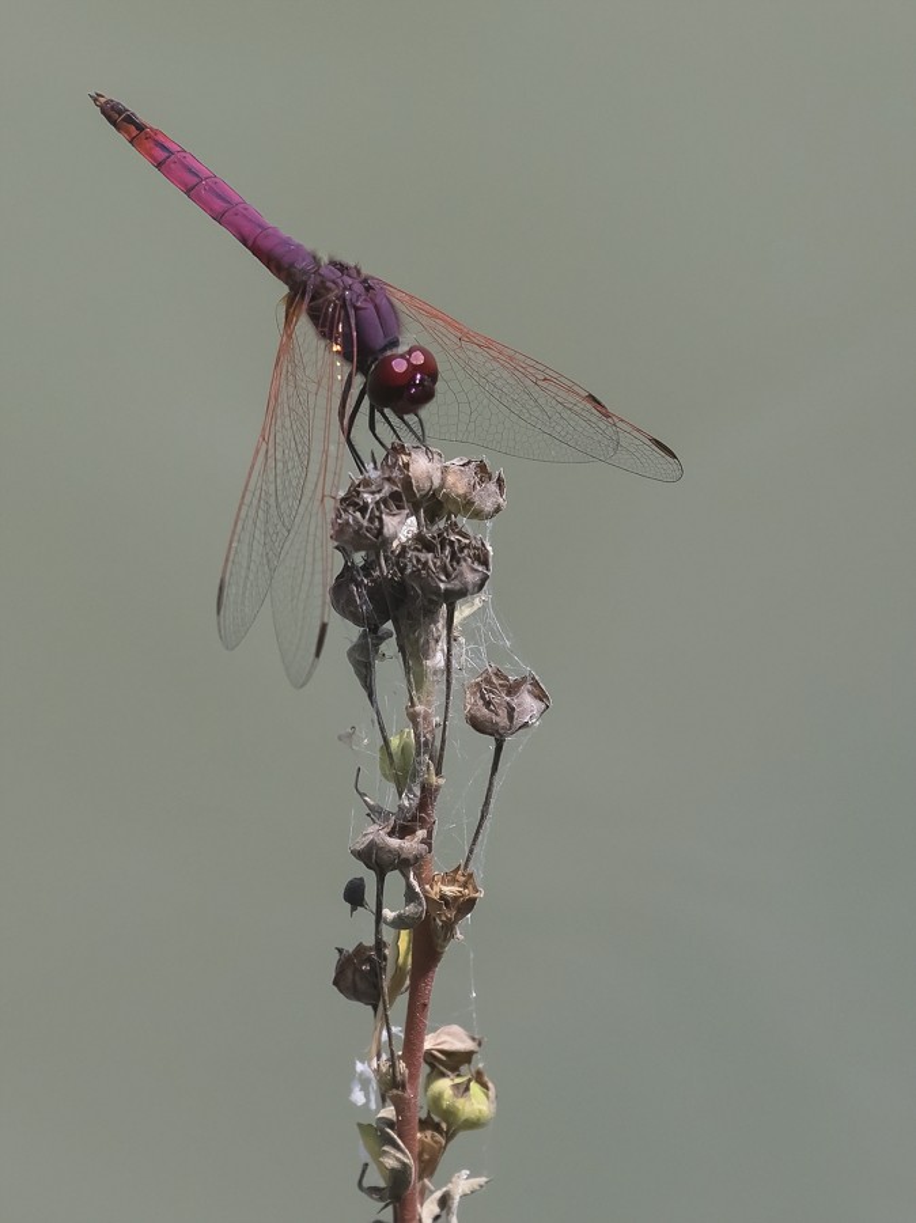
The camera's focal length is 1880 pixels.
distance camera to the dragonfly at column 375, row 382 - 6.0 inches
